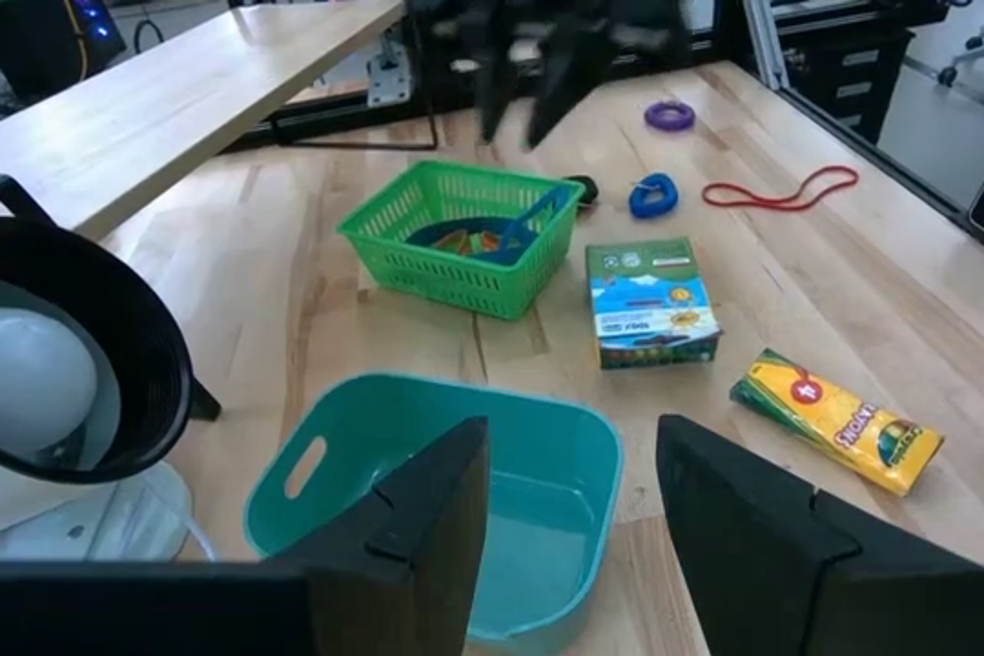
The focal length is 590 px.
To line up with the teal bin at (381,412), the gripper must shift left.
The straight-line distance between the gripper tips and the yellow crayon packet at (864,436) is 24.1 cm.
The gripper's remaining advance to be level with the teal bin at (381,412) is 18.0 cm.
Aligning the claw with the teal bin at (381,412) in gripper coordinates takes 8.5 cm to the left and 8.9 cm down.
